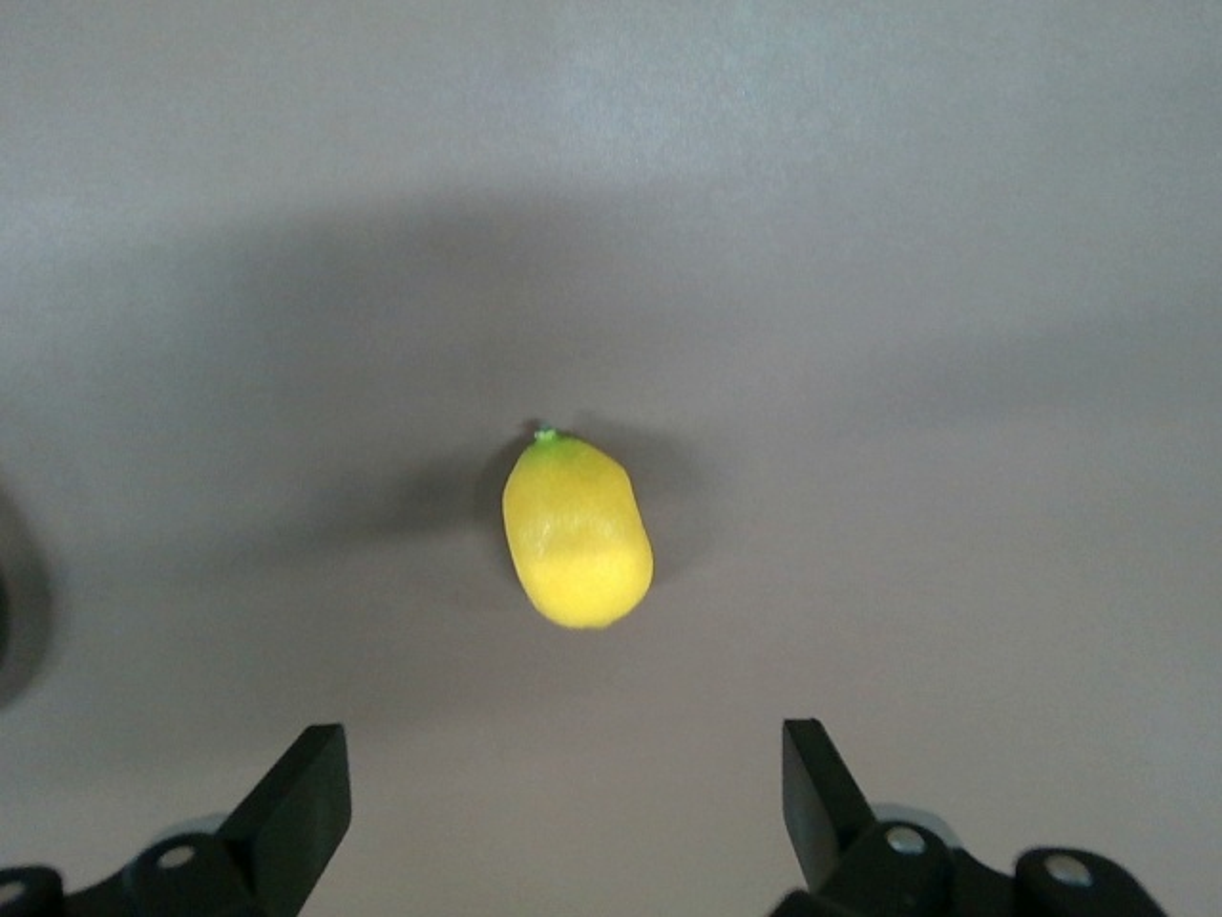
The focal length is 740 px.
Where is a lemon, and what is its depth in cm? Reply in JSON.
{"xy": [575, 530], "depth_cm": 30.2}
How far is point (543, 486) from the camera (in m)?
0.31
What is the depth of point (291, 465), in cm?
34.1
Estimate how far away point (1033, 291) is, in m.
0.33
